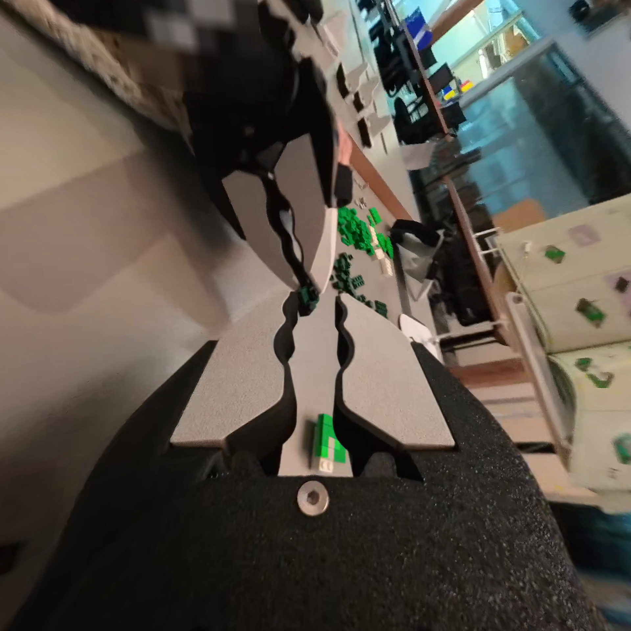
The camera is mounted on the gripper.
* **the surface at (567, 407) z distance from camera:** 34.0 centimetres
* **sensor-to-surface at (65, 242) distance:** 13.3 centimetres
* **excess range of the surface at (588, 143) relative to the surface at (330, 118):** 334.2 centimetres
